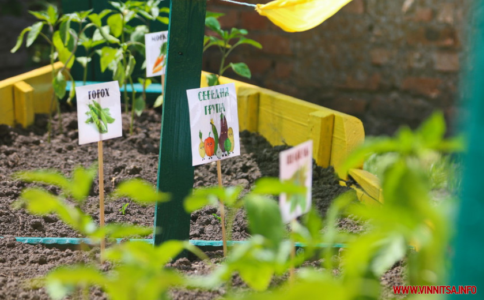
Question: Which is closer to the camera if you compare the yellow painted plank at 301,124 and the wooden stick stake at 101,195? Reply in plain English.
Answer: It looks like the wooden stick stake is nearer.

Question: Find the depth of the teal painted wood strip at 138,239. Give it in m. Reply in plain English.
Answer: Around 1.38 meters.

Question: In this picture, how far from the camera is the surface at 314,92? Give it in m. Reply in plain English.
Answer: The surface at 314,92 sits about 2.37 meters away.

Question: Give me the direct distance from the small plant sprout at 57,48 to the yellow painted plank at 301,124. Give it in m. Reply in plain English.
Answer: Around 0.58 meters, point to point.

